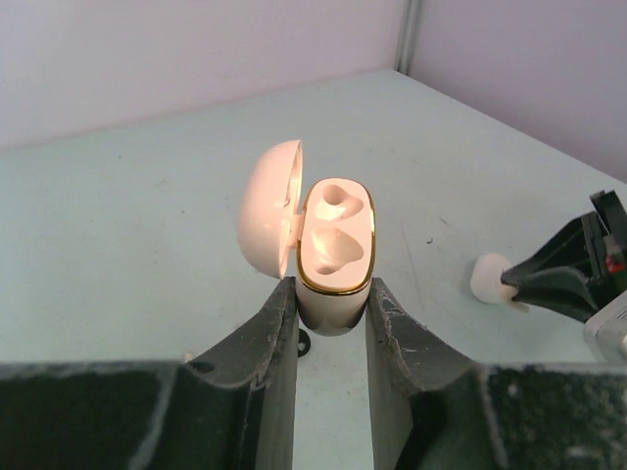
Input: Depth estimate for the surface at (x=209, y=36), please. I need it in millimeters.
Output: That's 665 millimeters.
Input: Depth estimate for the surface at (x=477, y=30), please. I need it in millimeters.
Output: That's 764 millimeters.
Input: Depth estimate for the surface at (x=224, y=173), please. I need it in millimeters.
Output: That's 578 millimeters.
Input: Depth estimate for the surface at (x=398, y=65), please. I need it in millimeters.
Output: That's 929 millimeters.
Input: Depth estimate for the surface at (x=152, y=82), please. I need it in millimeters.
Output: That's 658 millimeters.
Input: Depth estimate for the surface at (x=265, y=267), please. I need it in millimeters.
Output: That's 112 millimeters.
